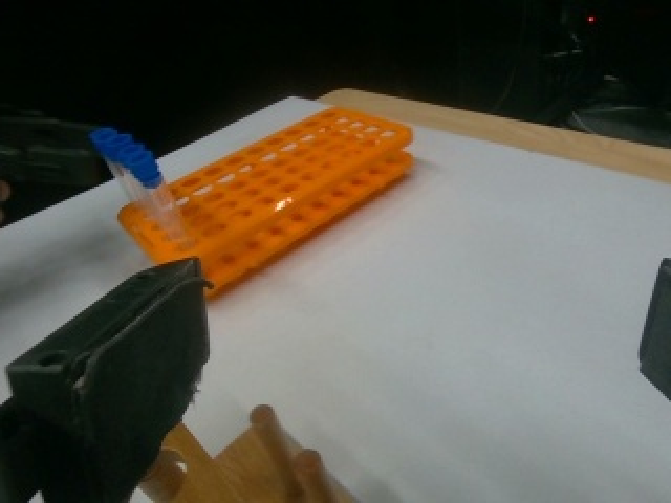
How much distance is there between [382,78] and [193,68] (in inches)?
31.91

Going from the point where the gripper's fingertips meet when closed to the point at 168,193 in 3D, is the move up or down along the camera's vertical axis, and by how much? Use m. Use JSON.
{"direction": "up", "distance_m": 0.044}

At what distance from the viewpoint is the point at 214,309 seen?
347 millimetres

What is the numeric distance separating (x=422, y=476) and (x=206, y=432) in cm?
12.4

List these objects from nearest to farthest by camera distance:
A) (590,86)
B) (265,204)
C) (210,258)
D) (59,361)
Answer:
1. (59,361)
2. (210,258)
3. (265,204)
4. (590,86)

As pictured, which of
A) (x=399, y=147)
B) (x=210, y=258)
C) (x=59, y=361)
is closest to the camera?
(x=59, y=361)

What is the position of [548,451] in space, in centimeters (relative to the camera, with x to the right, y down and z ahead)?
(10.2, 9.6, 20.9)

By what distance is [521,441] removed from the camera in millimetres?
216

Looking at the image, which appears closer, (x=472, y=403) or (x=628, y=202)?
(x=472, y=403)

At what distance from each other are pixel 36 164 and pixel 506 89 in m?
1.508

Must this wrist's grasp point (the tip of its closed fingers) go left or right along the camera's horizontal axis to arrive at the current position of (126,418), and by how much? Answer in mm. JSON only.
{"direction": "left", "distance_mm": 48}

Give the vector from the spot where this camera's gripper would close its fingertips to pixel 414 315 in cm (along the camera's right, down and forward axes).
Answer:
(3.3, 3.6, 18.6)

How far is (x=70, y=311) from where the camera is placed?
1.260 ft

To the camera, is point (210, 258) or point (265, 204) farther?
point (265, 204)

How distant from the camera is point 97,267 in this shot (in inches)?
16.87

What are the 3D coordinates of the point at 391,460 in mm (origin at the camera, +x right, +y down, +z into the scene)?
(28, 104, 225)

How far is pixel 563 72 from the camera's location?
1678 mm

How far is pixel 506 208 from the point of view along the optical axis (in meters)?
0.366

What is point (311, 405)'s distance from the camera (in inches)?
10.28

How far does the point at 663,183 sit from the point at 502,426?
0.262 metres

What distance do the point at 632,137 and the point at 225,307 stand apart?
1812 mm

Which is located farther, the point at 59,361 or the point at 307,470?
the point at 307,470

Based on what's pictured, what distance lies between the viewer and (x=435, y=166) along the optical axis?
44.4cm

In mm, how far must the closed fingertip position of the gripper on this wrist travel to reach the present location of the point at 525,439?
155

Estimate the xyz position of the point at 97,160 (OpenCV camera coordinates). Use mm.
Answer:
(-169, -65, 340)

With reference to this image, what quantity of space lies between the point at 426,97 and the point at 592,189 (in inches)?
55.97

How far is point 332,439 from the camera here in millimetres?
242
